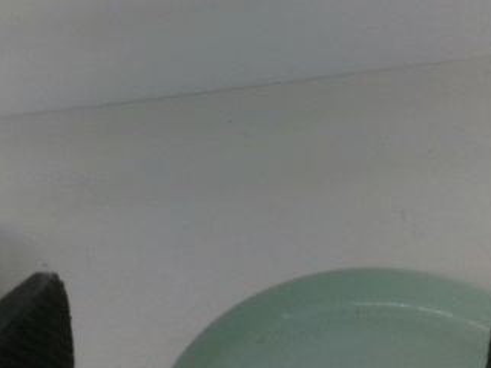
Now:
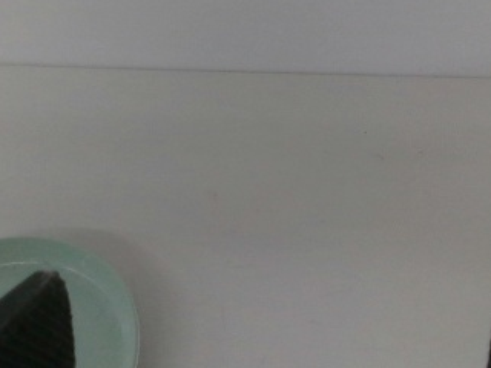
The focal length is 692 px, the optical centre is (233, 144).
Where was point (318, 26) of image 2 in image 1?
[175, 41]
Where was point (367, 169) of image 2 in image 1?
[228, 143]
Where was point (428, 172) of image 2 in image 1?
[284, 136]
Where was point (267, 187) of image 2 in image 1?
[134, 167]
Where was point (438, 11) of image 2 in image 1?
[275, 11]
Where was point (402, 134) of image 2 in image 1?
[261, 117]
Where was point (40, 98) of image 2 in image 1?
out of view
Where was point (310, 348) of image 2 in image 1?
[170, 262]
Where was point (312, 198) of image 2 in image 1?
[176, 167]
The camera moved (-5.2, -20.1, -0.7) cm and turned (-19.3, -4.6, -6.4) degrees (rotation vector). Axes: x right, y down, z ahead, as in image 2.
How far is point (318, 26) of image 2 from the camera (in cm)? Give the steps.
Same point in image 1: (175, 41)
Lens distortion: small
Without the rotation = (175, 41) rotated by (19.3, 4.6, 6.4) degrees = (255, -223)
Parallax in y = -223 - 26 = -249 px
Pixels from centre = -223 - 144 = -367 px
Depth = (focal length × move down - pixels from centre × move ahead) / parallax = (692 × (-20.1) - (-367) × (-0.7)) / (-249) = (-13909.2 - 256.9) / (-249) = -14166.1 / (-249) = 56.9 cm
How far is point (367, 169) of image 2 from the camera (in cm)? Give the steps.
Same point in image 1: (228, 143)
Lens distortion: small
Without the rotation = (228, 143) rotated by (19.3, 4.6, 6.4) degrees = (299, -97)
Parallax in y = -97 - 169 = -266 px
Pixels from centre = -97 - 144 = -241 px
Depth = (focal length × move down - pixels from centre × move ahead) / parallax = (692 × (-20.1) - (-241) × (-0.7)) / (-266) = (-13909.2 - 168.7) / (-266) = -14077.9 / (-266) = 52.9 cm
